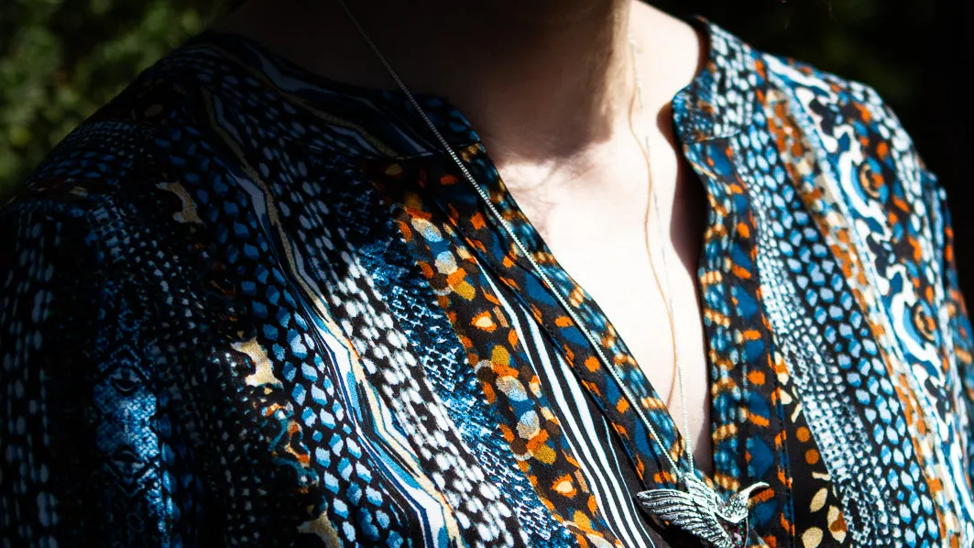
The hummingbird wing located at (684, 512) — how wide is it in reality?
approx. 1.6 centimetres
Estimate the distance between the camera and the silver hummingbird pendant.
approx. 92.9 centimetres
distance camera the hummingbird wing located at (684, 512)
approx. 92.5 centimetres
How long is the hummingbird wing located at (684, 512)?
approx. 4.5 centimetres
